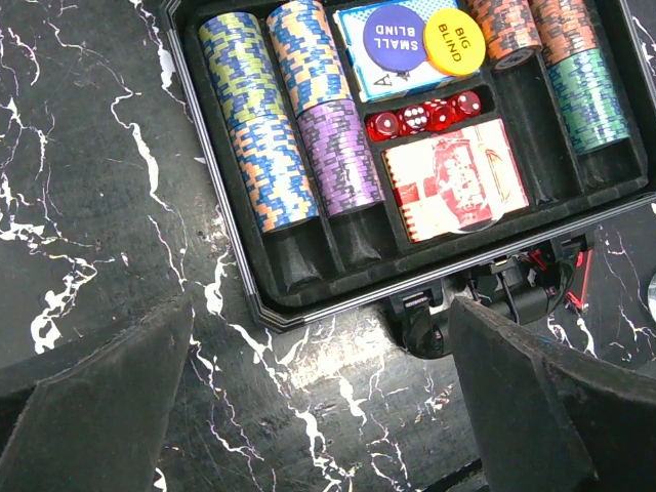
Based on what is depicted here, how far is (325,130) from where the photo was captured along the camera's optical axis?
27.5cm

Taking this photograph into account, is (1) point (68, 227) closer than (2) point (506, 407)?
No

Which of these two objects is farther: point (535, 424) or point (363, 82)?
point (363, 82)

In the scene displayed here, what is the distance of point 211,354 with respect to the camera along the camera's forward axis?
0.964 feet

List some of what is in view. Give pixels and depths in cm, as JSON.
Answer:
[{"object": "card deck", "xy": [453, 179], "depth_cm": 29.8}, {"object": "yellow disc", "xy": [453, 42], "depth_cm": 30.8}]

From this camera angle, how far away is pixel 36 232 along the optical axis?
0.279 m

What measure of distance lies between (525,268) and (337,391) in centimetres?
16.5

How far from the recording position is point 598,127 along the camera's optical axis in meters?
0.315

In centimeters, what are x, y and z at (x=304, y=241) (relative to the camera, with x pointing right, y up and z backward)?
(-1.5, 0.3, -29.7)

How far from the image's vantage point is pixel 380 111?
0.306 m

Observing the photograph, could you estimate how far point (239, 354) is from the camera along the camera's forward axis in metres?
0.297

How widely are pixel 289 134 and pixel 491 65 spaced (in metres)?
0.166

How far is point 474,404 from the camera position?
122 mm

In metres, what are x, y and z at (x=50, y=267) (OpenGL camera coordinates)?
(-0.177, -0.013, -0.279)

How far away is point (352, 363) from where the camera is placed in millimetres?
311

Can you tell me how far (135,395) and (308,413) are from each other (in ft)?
0.709

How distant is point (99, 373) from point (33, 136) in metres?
0.261

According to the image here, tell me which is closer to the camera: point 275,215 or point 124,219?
point 275,215
